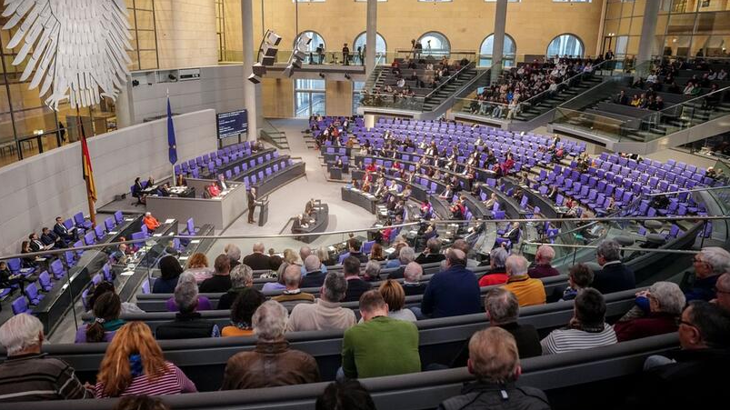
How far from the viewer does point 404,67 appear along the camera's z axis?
2508cm

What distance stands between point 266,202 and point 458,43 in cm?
1946

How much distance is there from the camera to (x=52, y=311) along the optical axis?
5.85 metres

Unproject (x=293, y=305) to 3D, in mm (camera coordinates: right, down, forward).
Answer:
(-590, 824, 4011)

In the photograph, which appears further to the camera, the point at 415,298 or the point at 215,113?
the point at 215,113

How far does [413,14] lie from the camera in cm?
2994

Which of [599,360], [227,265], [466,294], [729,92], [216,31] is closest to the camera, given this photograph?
[599,360]

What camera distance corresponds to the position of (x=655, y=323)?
296 centimetres

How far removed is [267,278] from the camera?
6113 mm

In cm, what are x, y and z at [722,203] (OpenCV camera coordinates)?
(595, -4, 854)

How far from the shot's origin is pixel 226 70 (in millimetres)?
24295

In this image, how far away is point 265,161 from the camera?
21068mm

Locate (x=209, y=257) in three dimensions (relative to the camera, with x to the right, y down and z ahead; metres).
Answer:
(-2.89, 0.98, 9.02)

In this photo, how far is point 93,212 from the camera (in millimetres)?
12074

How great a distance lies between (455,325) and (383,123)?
23.6 meters

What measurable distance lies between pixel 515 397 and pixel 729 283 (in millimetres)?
1576

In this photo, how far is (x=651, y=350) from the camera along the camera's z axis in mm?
2478

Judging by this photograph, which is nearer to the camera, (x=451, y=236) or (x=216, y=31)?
(x=451, y=236)

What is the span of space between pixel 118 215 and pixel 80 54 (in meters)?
4.55

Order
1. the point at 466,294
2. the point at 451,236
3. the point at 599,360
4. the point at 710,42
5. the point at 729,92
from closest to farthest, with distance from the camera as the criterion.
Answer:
1. the point at 599,360
2. the point at 466,294
3. the point at 451,236
4. the point at 729,92
5. the point at 710,42

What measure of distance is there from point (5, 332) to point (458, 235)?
7.81 metres

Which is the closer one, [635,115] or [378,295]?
[378,295]

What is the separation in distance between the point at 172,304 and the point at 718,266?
4.32m
